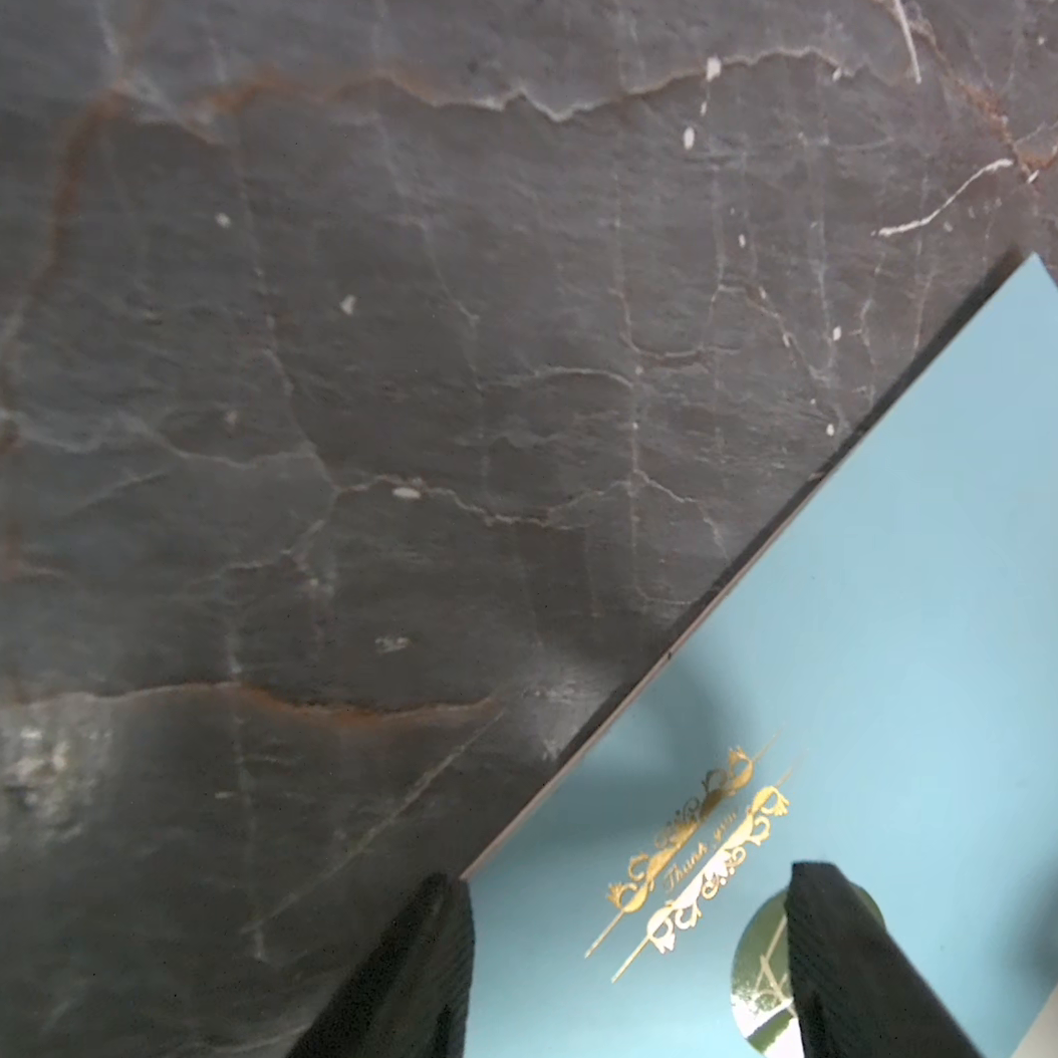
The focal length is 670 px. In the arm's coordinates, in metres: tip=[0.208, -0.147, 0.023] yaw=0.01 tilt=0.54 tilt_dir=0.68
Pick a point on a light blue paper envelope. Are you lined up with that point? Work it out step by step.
Light blue paper envelope: pixel (970, 652)
Where the gripper would land: (597, 865)
Offset right in the image ≈ 0.080 m
Offset up in the image ≈ 0.021 m
Image right, in the arm's axes = (cos(yaw), sin(yaw)) = (cos(0.01), sin(0.01)) = (1.000, 0.010)
Image up, in the arm's axes = (-sin(yaw), cos(yaw)) = (-0.010, 1.000)
Move = offset right * image right + offset up * image up = 0.080 * (1.000, 0.010) + 0.021 * (-0.010, 1.000) = (0.080, 0.022) m
Target = tip + move = (0.208, -0.147) + (0.080, 0.022) = (0.288, -0.125) m
Length of the move = sqrt(0.080^2 + 0.022^2) = 0.083 m
Lined up (within 0.02 m)? 0.083 >= 0.02, so no
